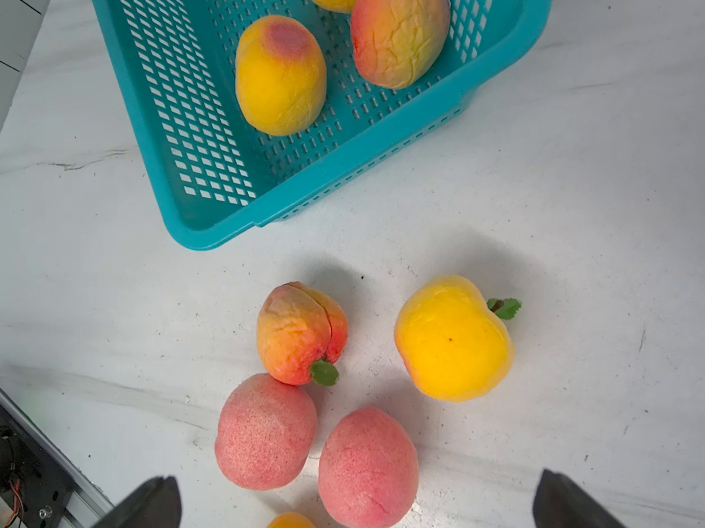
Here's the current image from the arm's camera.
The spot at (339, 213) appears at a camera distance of 13in.
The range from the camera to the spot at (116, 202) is 16in.
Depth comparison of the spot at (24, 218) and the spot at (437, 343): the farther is the spot at (24, 218).
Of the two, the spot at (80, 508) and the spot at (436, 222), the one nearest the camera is the spot at (436, 222).
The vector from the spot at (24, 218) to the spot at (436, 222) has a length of 19in.
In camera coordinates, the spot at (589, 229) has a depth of 11in.
